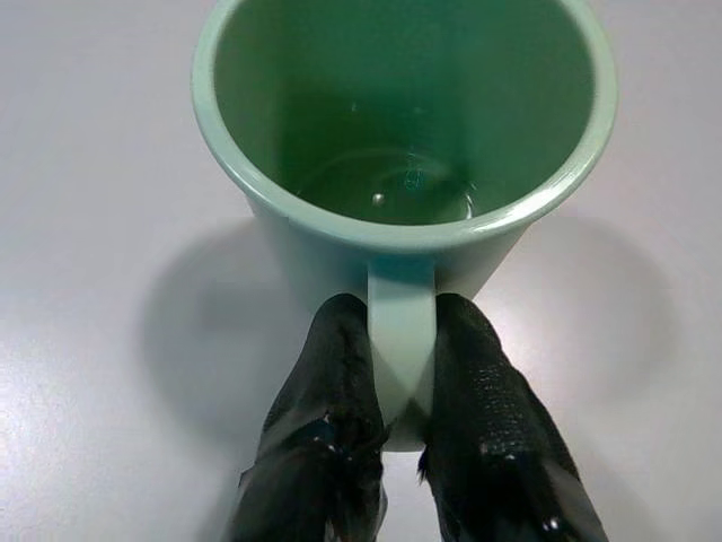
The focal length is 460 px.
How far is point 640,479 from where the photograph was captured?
0.159m

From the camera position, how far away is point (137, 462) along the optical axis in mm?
156

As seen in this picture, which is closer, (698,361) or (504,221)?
(504,221)

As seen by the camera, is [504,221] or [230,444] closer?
[504,221]

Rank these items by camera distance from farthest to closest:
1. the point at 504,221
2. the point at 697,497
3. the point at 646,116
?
the point at 646,116 → the point at 697,497 → the point at 504,221

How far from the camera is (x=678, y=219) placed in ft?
0.673

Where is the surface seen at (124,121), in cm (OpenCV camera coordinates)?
(-11.1, -6.7, 21.1)

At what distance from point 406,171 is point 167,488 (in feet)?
0.445

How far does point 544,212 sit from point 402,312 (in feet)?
0.095

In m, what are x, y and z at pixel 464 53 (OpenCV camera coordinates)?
(0.027, -0.057, 0.122)

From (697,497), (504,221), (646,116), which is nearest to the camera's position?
(504,221)

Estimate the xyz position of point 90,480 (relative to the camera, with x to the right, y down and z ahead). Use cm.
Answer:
(-9.1, 7.2, 15.3)

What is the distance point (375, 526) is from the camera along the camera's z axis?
7.2cm

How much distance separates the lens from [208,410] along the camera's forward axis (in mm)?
164

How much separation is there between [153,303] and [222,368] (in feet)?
0.127

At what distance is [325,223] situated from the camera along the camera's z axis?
2.85 inches

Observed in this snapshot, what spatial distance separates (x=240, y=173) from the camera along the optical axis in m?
0.076

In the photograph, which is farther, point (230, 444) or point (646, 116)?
point (646, 116)

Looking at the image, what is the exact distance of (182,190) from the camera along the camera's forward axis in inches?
7.82

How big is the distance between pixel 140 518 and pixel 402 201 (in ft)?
0.450

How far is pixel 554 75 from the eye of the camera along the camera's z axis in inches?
3.89

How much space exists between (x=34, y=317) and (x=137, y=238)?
0.047 m

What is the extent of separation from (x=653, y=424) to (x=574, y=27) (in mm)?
145
